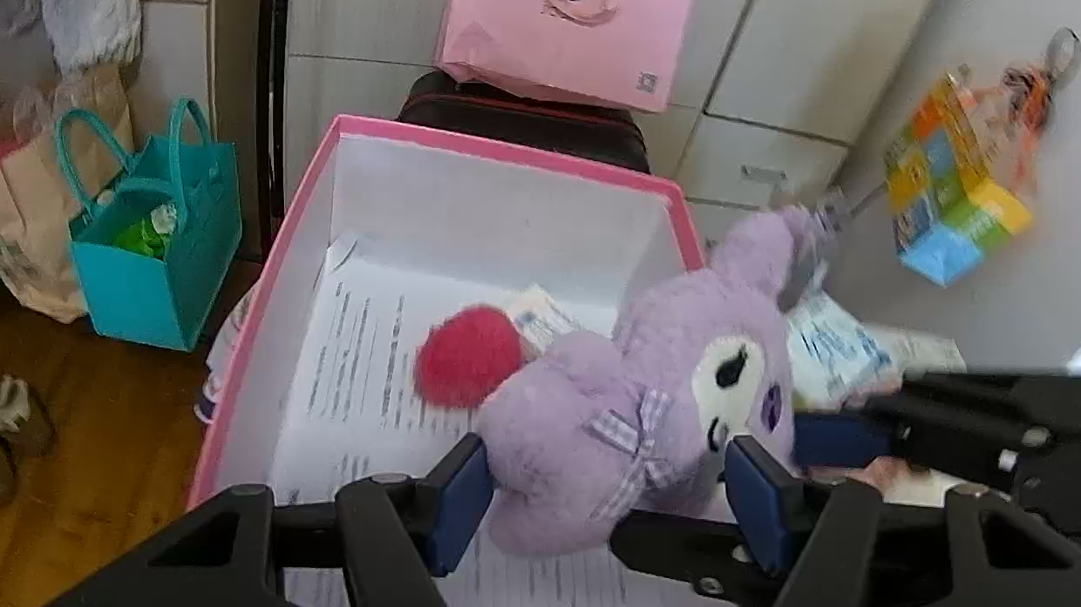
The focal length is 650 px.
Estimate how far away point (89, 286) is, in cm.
69.9
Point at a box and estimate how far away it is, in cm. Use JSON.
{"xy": [407, 225], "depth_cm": 37.9}
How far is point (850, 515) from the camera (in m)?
0.089
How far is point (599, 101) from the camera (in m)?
0.856
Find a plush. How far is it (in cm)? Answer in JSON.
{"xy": [610, 426], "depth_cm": 14.1}
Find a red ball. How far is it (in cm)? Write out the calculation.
Pixel: (470, 351)
Endpoints: (421, 398), (508, 318)
Apparent size = √((508 − 421)² + (398 − 318)²) = 118 px
Real size ≈ 6.5 cm
Distance from the camera = focal length × real size ÷ apparent size = 650 × 6.5 ÷ 118 = 35.8 cm
